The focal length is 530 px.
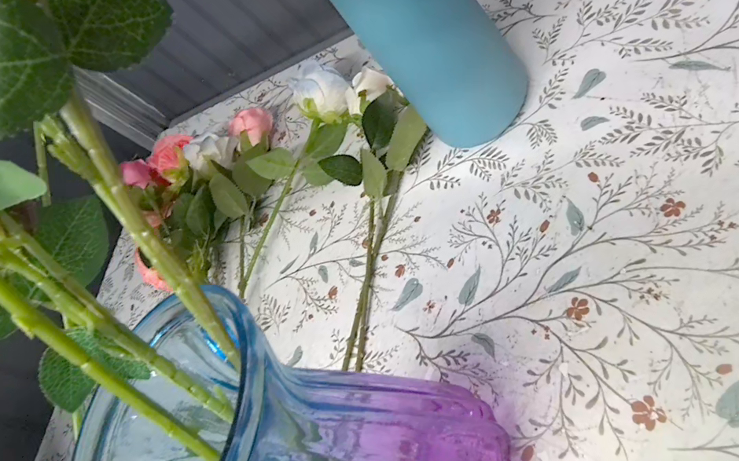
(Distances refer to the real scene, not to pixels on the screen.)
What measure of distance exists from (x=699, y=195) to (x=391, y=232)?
0.263 meters

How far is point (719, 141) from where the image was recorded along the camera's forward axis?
0.323 metres

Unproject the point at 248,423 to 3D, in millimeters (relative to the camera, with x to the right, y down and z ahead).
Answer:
(-38, 60, 188)

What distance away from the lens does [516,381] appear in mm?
357

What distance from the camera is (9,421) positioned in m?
0.780

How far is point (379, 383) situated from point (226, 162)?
1.466 ft

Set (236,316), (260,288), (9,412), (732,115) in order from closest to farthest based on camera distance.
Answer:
1. (236,316)
2. (732,115)
3. (260,288)
4. (9,412)

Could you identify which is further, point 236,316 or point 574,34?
point 574,34

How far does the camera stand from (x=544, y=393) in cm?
34.0

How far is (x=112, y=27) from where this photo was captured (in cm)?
15.1

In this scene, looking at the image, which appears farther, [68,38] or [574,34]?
[574,34]

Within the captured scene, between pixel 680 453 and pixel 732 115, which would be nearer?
pixel 680 453

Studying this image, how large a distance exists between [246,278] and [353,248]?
149mm

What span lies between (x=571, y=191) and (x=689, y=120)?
0.314ft

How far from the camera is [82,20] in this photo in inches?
5.85

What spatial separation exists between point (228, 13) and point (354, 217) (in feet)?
1.290

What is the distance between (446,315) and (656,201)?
177mm

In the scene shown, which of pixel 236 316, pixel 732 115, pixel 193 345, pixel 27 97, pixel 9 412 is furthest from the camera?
pixel 9 412

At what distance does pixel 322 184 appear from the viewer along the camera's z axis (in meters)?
0.592

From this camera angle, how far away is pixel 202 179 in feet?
2.167

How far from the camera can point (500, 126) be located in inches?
17.32

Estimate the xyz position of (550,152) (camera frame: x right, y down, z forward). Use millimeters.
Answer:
(149, -60, 411)

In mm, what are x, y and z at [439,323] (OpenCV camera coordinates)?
(58, 68, 419)
